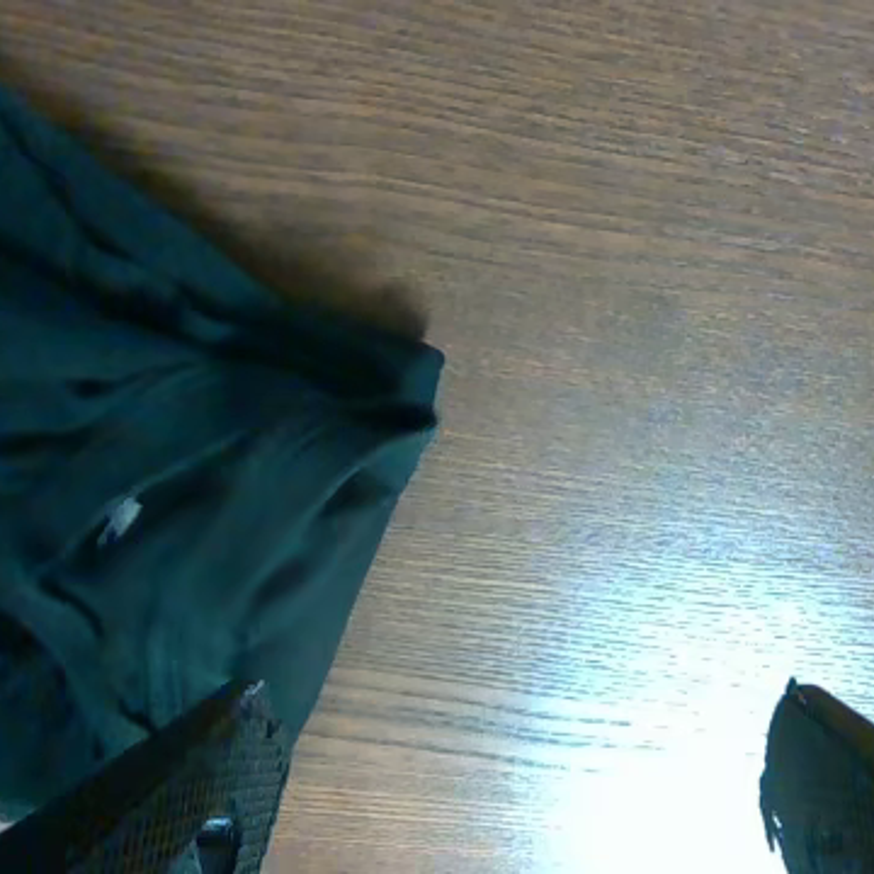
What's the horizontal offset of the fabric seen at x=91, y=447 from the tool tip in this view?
For the fabric seen at x=91, y=447: 4.9 inches left.

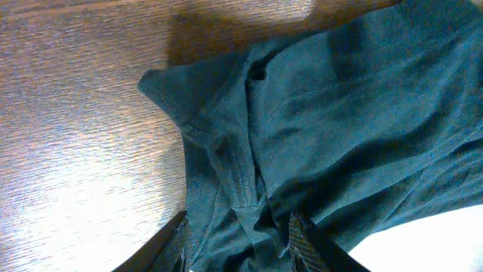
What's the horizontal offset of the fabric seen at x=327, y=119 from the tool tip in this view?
For the fabric seen at x=327, y=119: 1.9 inches right.

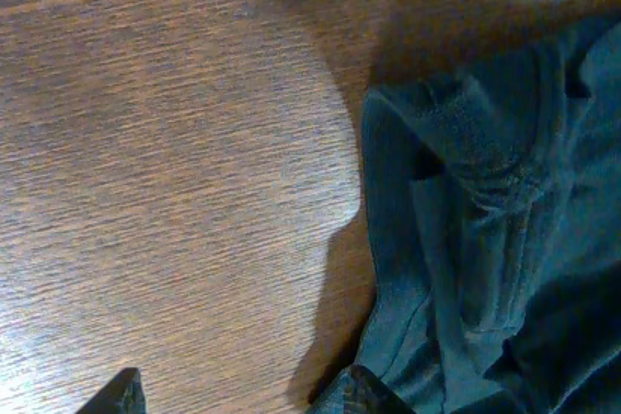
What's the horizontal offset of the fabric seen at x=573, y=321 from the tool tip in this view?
For the fabric seen at x=573, y=321: 4.2 inches right.

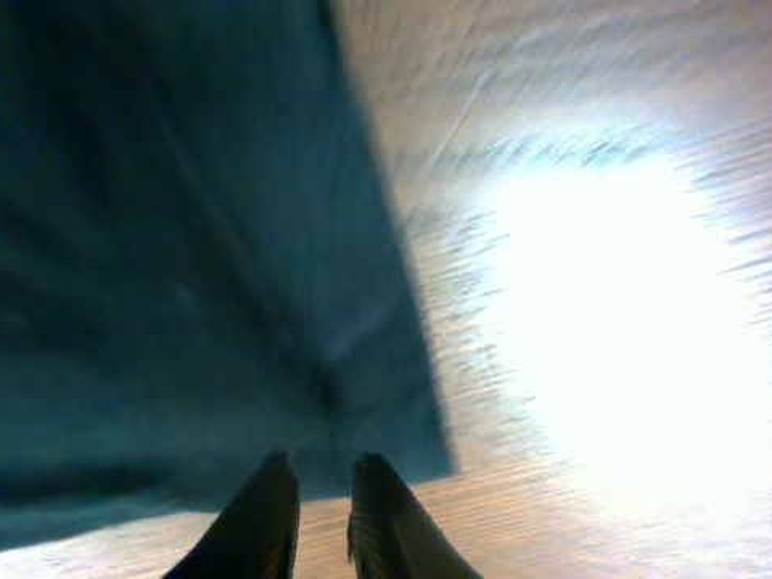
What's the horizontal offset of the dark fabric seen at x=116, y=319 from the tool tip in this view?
For the dark fabric seen at x=116, y=319: 1.5 inches left.

